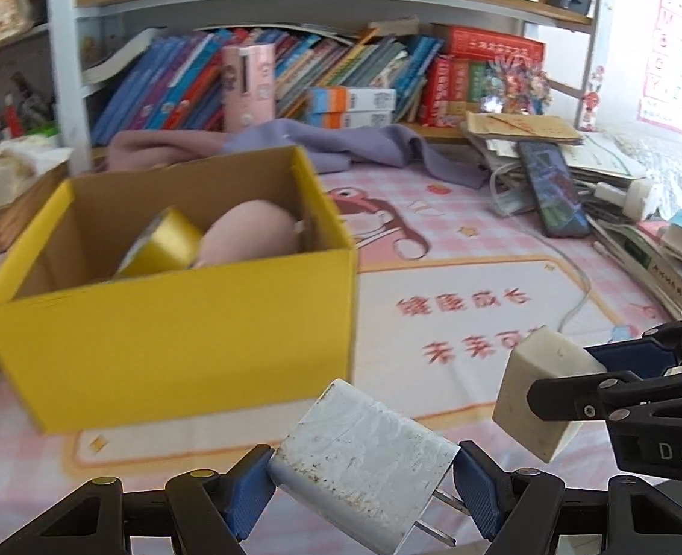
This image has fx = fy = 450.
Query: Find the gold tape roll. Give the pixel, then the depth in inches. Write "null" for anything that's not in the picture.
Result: (161, 242), 14.0 in
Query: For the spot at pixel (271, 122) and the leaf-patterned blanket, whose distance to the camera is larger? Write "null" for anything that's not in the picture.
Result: null
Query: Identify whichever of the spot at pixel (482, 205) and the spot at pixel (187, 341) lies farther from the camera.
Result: The spot at pixel (482, 205).
